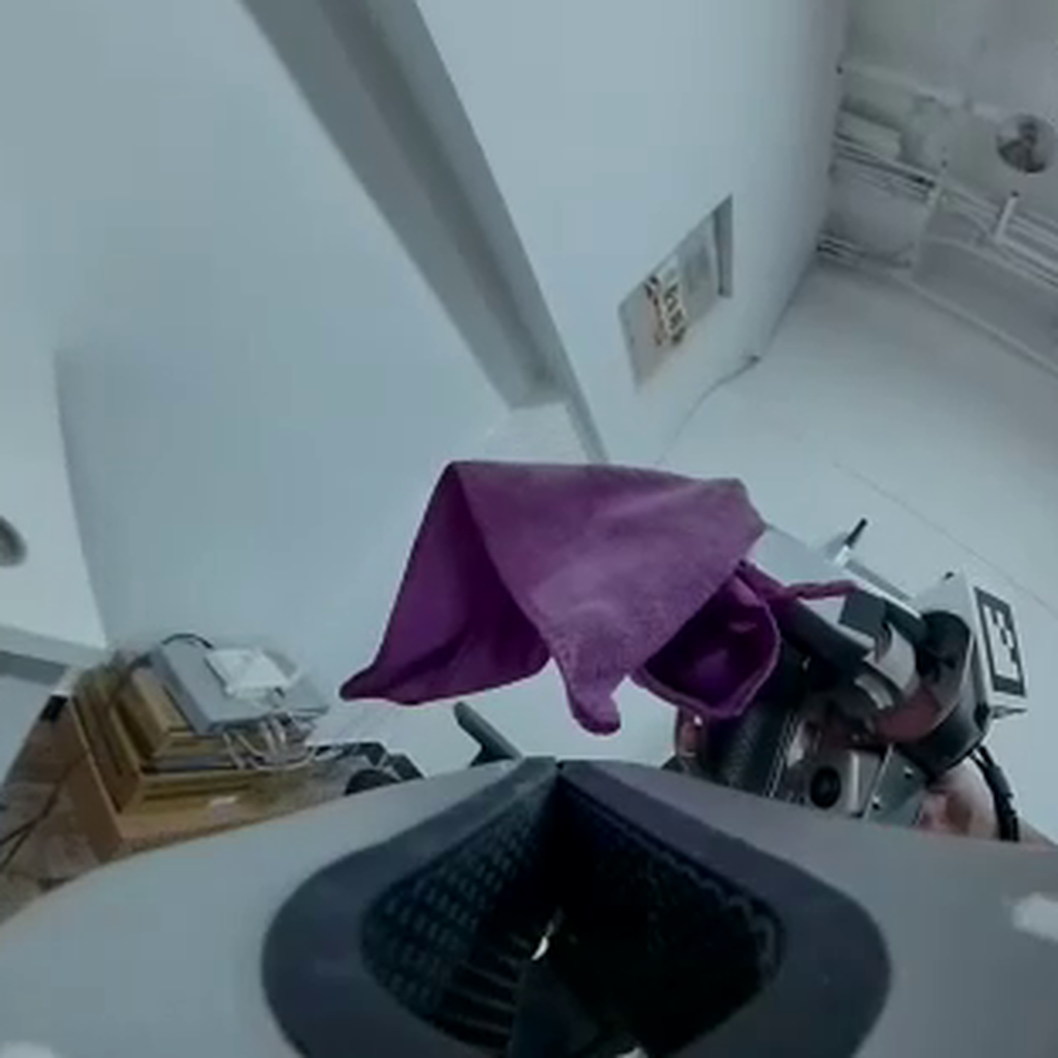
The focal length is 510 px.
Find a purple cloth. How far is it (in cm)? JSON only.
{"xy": [601, 571], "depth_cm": 16.4}
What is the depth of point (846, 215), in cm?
187.8
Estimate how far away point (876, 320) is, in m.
2.009
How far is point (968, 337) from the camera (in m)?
1.848
